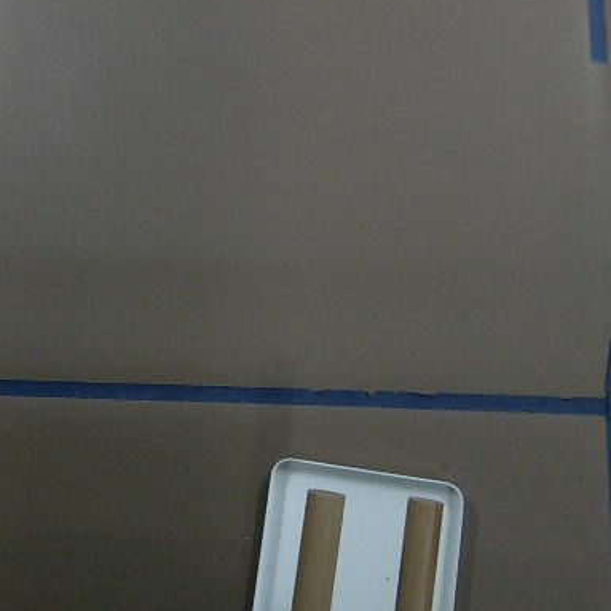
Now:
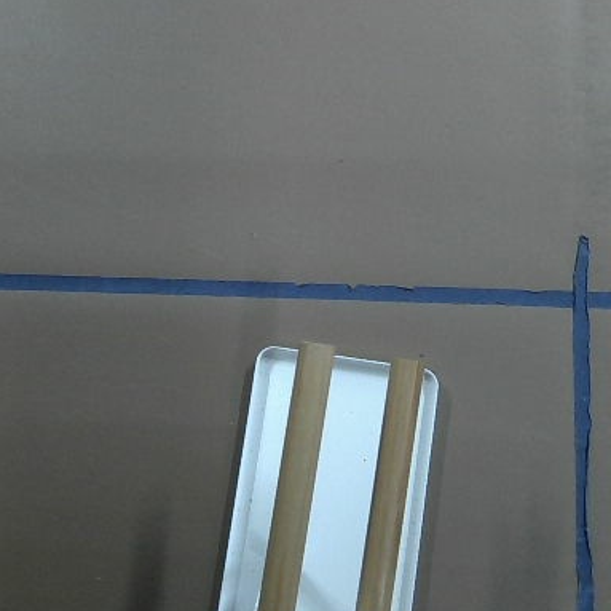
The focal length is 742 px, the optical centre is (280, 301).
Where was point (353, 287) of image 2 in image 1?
[372, 394]
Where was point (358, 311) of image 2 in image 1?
[377, 419]
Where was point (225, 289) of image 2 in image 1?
[239, 396]
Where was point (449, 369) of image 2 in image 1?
[474, 481]
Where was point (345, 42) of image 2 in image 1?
[360, 138]
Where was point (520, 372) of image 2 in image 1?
[550, 485]
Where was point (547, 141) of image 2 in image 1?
[574, 238]
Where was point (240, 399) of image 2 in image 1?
[255, 512]
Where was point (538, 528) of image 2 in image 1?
out of view
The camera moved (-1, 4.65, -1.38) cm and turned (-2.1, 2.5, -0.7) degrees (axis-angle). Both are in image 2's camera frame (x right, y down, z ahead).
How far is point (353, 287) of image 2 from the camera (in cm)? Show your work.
Same point in image 1: (372, 394)
Lens distortion: small
With the camera's turn undone = (372, 394) rotated by (2.1, -2.5, 0.7) degrees = (338, 367)
Disparity in y = 367 - 287 = 80 px
Pixels from centre = 367 - 301 = 66 px
Depth = (focal length · move down - pixels from centre · move ahead) / disparity = (742 · 4.65 - 66 · (-1.38)) / 80 = (3450.3 - (-91.08)) / 80 = 3541.38 / 80 = 44.3 cm
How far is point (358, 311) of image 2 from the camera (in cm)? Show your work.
Same point in image 1: (377, 419)
Lens distortion: small
With the camera's turn undone = (377, 419) rotated by (2.1, -2.5, 0.7) degrees = (343, 392)
Disparity in y = 392 - 311 = 81 px
Pixels from centre = 392 - 301 = 91 px
Depth = (focal length · move down - pixels from centre · move ahead) / disparity = (742 · 4.65 - 91 · (-1.38)) / 81 = (3450.3 - (-125.58)) / 81 = 3575.88 / 81 = 44.1 cm
